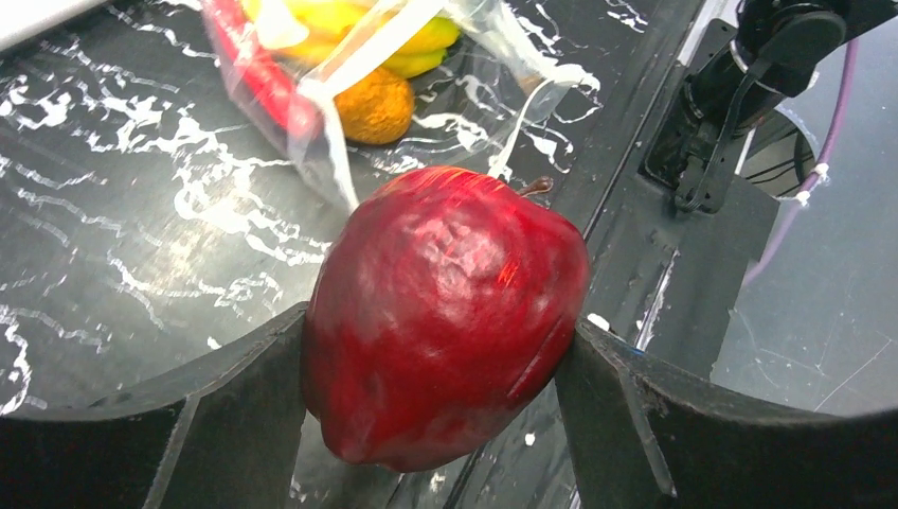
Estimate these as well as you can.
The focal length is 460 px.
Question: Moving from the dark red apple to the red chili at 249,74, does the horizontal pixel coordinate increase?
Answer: no

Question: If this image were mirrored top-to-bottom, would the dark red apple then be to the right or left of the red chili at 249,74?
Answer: right

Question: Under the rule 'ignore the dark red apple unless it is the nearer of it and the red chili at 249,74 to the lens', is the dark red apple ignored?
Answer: no

